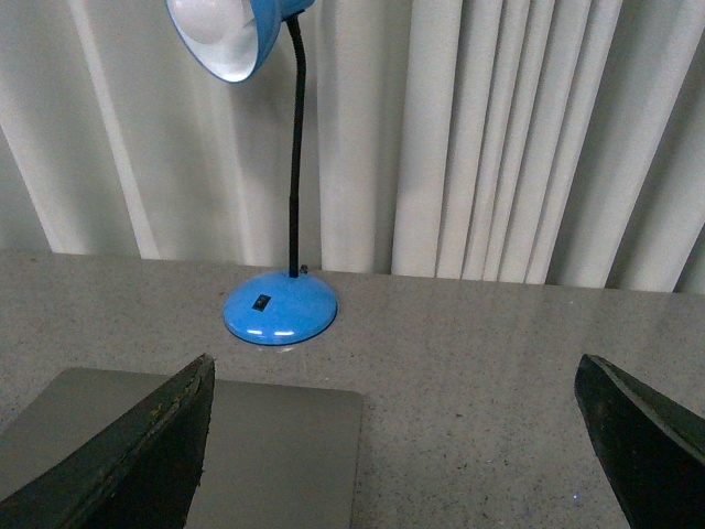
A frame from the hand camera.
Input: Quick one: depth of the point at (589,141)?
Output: Roughly 53.4cm.
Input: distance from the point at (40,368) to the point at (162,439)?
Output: About 48.8cm apart.
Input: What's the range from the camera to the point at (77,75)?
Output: Roughly 55.9cm from the viewpoint.
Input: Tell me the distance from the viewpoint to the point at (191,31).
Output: It's 35.1cm away.
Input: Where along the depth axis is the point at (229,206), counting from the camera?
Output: 61.7cm or so.
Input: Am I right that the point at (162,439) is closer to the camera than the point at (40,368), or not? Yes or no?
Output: yes
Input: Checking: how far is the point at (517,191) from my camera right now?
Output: I'd say 54.0cm.
